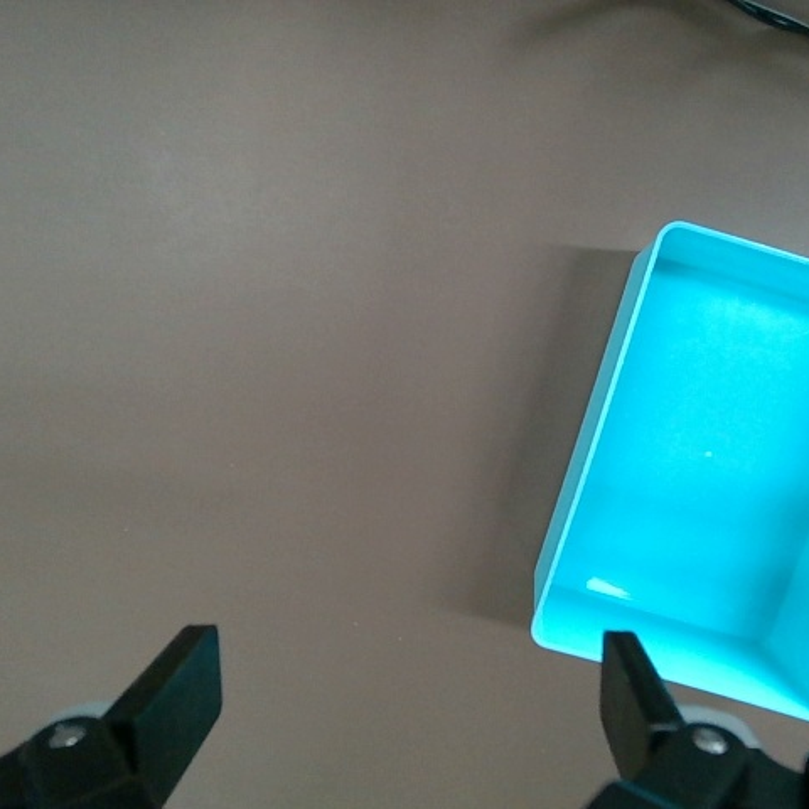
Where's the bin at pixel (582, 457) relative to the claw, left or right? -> Right
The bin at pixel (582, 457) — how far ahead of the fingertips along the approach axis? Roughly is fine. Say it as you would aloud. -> Three hundred thirty-three millimetres
